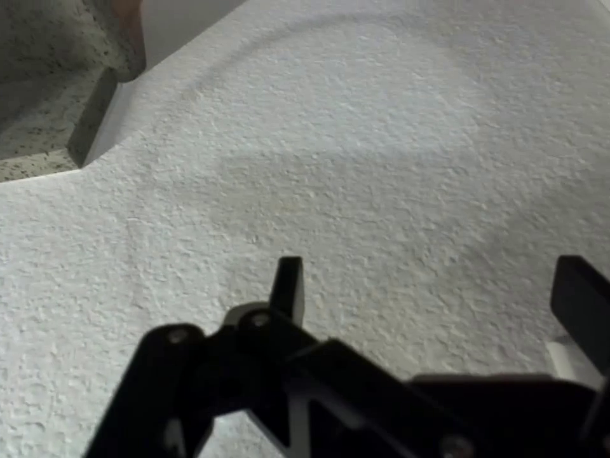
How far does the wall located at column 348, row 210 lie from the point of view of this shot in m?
The wall located at column 348, row 210 sits 0.256 meters from the camera.

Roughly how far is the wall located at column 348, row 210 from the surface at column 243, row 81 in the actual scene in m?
The real-world distance between the wall located at column 348, row 210 and the surface at column 243, row 81 is approximately 0.168 meters.

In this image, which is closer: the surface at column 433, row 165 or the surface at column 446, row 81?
Of the surface at column 446, row 81 and the surface at column 433, row 165, the one nearer the lens is the surface at column 433, row 165.

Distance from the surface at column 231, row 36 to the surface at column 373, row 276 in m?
The segment joining the surface at column 373, row 276 and the surface at column 231, row 36 has a length of 0.293 meters.

